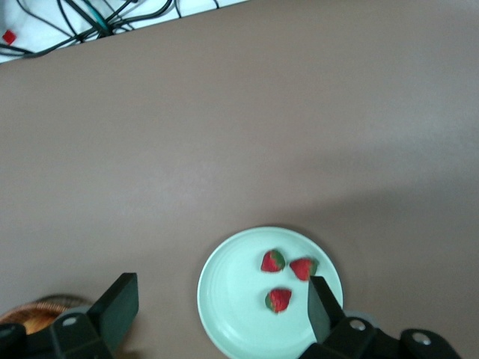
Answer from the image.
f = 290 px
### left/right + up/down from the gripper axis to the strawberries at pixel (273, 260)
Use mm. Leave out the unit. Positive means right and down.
[52, 61]

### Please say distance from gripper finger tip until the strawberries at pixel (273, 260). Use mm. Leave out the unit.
233

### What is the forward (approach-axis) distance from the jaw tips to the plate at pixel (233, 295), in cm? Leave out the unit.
24.9

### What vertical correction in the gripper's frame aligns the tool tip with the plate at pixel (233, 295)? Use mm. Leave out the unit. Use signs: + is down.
125

